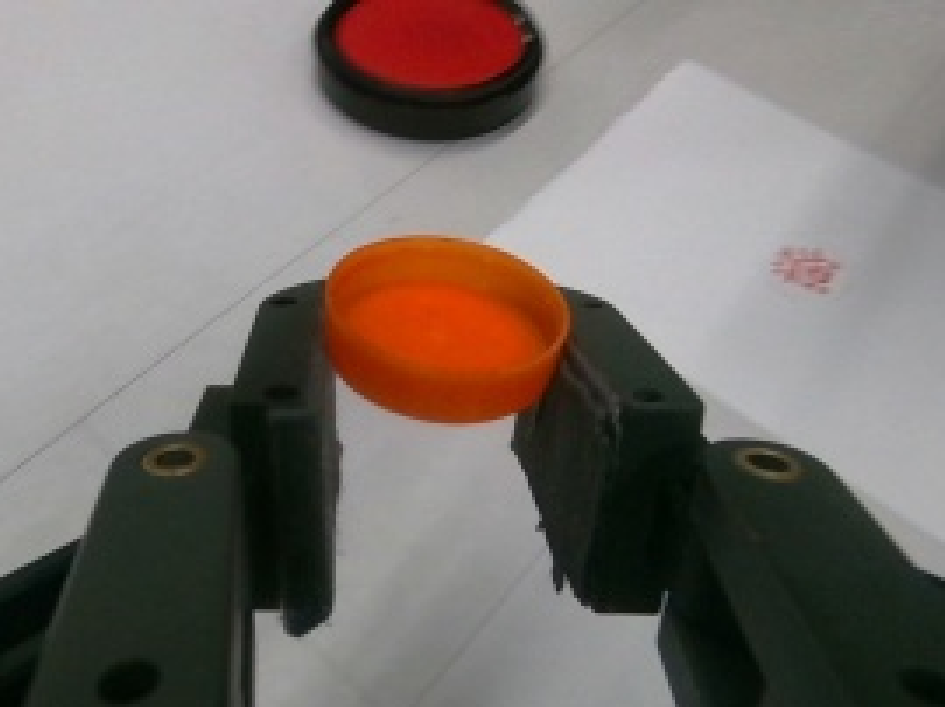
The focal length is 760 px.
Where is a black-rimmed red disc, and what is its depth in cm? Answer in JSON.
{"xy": [432, 61], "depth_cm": 21.7}
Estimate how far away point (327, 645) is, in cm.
13.8
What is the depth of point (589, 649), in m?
0.14
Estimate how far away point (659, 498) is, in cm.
7.2
